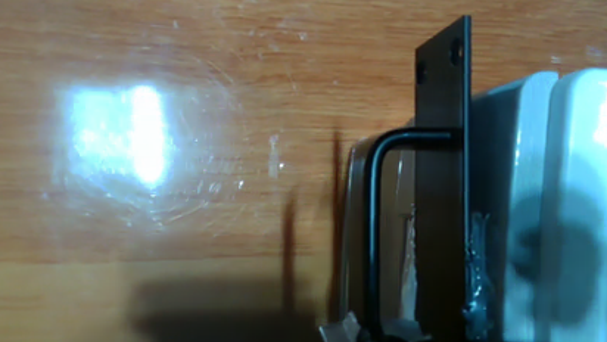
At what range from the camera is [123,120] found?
1.160ft

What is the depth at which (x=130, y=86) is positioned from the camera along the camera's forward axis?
35.5cm

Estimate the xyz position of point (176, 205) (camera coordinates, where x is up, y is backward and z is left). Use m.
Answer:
(-0.019, -0.358, 0.069)

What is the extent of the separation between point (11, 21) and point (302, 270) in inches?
8.09

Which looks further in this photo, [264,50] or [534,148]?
[264,50]

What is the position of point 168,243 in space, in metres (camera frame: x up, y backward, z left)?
(-0.040, -0.356, 0.073)

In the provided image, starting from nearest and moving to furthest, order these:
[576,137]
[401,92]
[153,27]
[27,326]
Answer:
[576,137], [27,326], [153,27], [401,92]

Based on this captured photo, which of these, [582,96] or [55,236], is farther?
[55,236]

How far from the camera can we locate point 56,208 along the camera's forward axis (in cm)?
34.3

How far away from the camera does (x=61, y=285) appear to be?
1.122 feet

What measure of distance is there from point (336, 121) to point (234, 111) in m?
0.058

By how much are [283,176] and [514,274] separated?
7.49 inches

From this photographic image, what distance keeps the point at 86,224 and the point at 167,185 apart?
0.048m

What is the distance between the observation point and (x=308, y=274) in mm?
373

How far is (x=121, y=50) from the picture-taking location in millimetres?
355

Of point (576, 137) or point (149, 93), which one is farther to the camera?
point (149, 93)

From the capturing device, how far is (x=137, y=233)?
35.3 centimetres

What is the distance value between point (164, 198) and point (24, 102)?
88 mm

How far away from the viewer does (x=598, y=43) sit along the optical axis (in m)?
0.419

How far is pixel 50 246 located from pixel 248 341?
11.8 cm

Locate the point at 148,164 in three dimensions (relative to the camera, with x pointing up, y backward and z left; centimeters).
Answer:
(0.4, -35.5, 8.4)

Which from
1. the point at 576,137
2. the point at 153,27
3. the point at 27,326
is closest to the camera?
the point at 576,137

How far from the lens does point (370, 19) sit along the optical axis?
1.270ft
